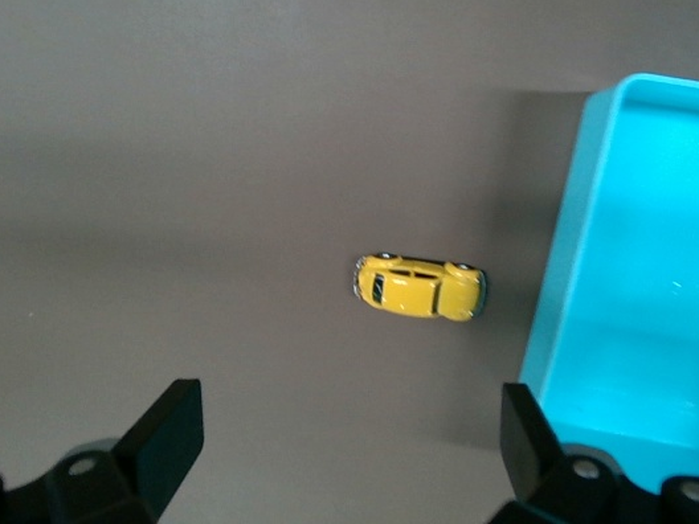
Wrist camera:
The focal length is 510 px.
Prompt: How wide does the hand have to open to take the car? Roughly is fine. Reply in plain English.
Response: I'd estimate 5 centimeters.

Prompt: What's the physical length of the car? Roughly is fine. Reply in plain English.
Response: Around 11 centimeters long.

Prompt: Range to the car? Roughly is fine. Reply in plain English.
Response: About 42 centimeters from the camera.

